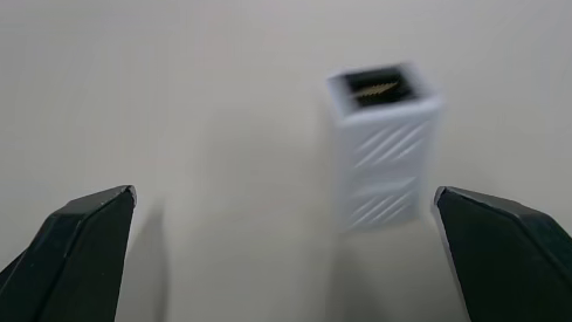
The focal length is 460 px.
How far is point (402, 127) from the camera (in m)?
0.096
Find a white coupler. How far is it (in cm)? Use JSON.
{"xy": [383, 146], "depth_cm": 9.9}
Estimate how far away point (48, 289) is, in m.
0.062
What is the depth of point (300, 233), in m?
0.113
